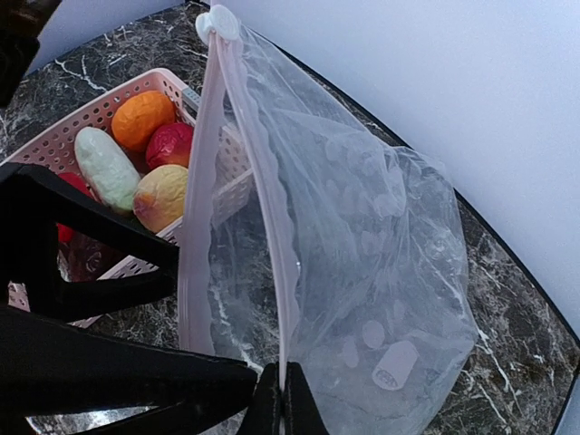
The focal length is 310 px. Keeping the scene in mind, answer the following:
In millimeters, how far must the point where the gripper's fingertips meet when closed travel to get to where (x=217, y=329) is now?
224

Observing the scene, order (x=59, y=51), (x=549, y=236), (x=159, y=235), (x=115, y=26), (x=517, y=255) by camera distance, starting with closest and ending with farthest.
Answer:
1. (x=159, y=235)
2. (x=549, y=236)
3. (x=517, y=255)
4. (x=59, y=51)
5. (x=115, y=26)

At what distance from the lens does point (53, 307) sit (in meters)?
0.097

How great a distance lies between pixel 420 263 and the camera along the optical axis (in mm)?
324

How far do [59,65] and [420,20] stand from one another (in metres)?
0.640

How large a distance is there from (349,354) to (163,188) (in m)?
0.230

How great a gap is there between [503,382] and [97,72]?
0.805m

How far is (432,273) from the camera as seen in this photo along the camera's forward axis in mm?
326

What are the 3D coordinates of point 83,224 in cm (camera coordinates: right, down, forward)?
(-6.9, 0.2, 9.3)

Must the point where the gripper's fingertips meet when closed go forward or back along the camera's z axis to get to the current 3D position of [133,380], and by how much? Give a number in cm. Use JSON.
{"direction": "back", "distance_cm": 4.1}

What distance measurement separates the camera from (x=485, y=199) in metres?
0.417

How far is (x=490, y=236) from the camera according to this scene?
40.5cm

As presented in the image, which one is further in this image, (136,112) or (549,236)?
(549,236)

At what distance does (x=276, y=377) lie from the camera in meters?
0.084

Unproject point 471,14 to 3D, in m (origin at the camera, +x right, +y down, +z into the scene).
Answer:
(0.238, -0.254, 0.280)

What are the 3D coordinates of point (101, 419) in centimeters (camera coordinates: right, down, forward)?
(-18.2, 20.4, 23.3)

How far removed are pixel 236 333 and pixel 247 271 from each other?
68 mm

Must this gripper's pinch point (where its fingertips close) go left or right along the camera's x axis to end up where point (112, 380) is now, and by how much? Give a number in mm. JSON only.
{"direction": "left", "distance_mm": 33}

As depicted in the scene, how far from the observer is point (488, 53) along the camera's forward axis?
0.295 m

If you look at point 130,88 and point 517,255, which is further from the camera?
point 517,255

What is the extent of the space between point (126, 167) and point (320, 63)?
0.386 m

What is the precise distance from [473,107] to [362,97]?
0.639 feet

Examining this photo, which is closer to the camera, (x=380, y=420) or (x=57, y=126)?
(x=380, y=420)

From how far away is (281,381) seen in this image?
0.268ft

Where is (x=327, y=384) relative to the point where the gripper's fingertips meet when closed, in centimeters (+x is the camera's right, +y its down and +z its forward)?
(4.2, 10.0, 16.0)

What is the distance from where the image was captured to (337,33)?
0.448 meters

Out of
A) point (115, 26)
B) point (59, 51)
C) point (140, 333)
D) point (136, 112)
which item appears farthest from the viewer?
point (115, 26)
